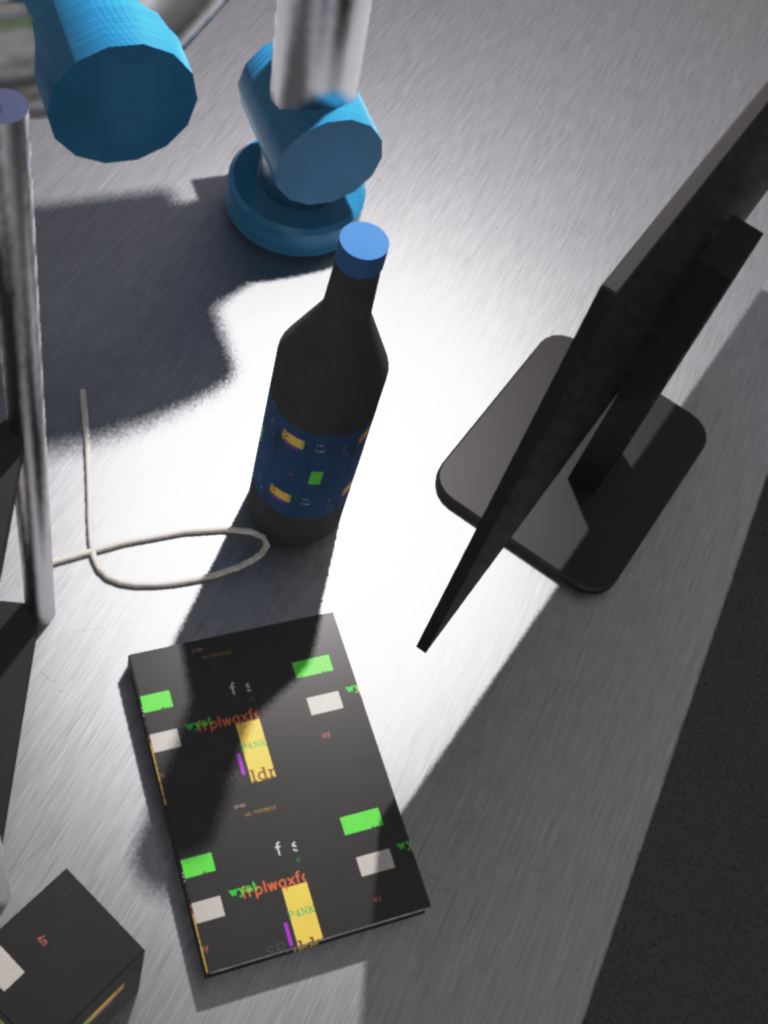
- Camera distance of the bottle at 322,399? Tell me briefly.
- Roughly 32.5 in.
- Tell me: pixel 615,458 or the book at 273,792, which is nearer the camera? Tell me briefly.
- The nearer one is the book at 273,792.
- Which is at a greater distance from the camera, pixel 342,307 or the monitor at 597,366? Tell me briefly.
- Pixel 342,307 is further.
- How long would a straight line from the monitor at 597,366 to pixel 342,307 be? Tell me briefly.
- Straight line: 7.5 in.
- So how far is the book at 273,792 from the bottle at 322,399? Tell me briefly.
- The distance is about 10.5 in.
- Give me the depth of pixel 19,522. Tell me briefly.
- The depth is 31.1 in.
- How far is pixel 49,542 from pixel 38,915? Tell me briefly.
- My estimate is 9.4 in.
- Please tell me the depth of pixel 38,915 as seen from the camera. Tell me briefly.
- I'd say 27.2 in.
